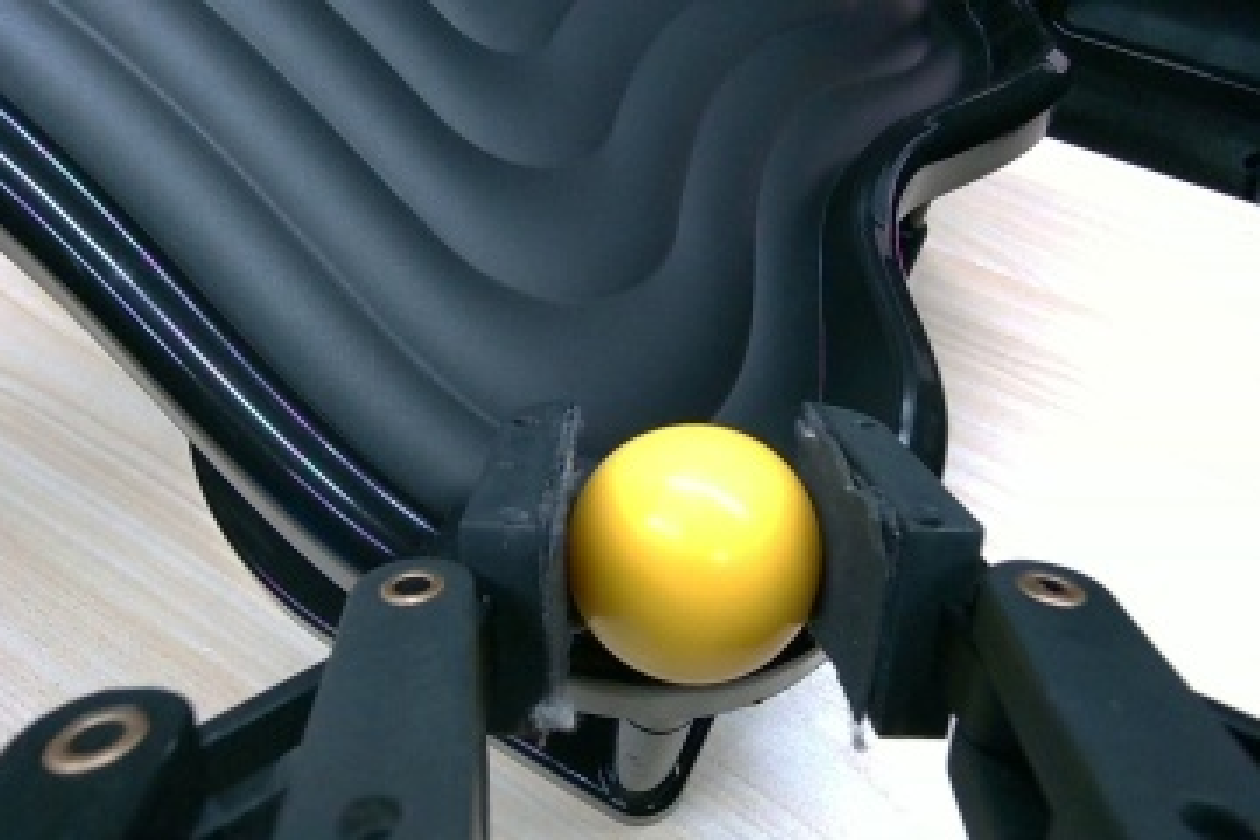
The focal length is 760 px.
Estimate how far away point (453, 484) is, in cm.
10.8
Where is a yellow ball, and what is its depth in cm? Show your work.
Location: (691, 547)
Opposite edges: (678, 429), (709, 679)
Size in pixels = √((709 − 678)² + (679 − 429)²) = 252 px
Actual size ≈ 3.0 cm
Distance from the camera = focal length × actual size / size in pixels = 760 × 3.0 / 252 = 9.0 cm
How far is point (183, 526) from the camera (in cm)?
24.2
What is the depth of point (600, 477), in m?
0.093
